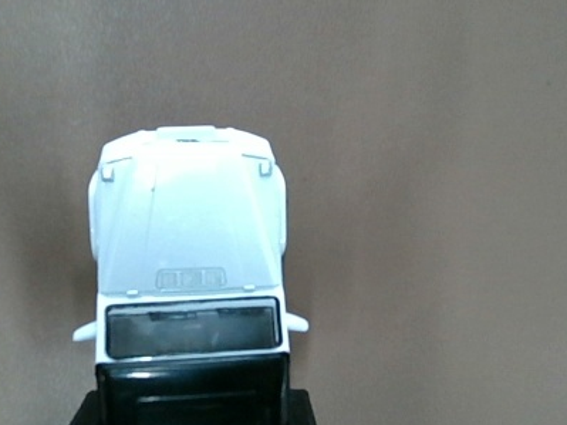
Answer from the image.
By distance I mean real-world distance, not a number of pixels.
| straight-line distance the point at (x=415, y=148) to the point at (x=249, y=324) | 8.2 cm |
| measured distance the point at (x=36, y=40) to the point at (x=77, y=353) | 9.2 cm |
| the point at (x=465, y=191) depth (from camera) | 18.0 cm |
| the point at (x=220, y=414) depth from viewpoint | 12.2 cm |
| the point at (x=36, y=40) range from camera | 14.8 cm |
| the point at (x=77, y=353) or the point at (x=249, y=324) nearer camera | the point at (x=249, y=324) |
